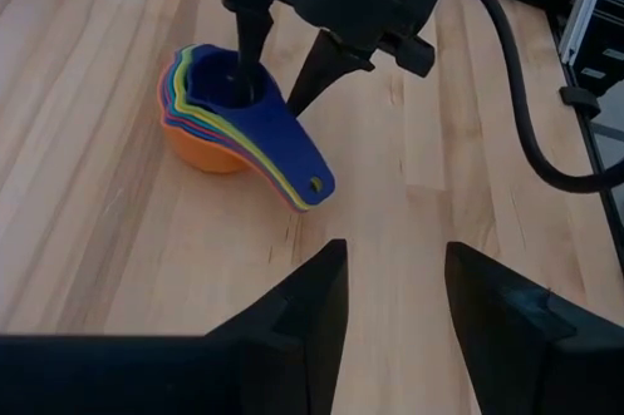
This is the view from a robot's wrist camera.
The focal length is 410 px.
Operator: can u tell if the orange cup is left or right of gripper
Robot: left
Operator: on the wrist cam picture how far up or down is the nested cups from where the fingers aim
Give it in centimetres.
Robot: up by 1.0
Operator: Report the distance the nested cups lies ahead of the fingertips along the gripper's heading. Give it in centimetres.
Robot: 17.3
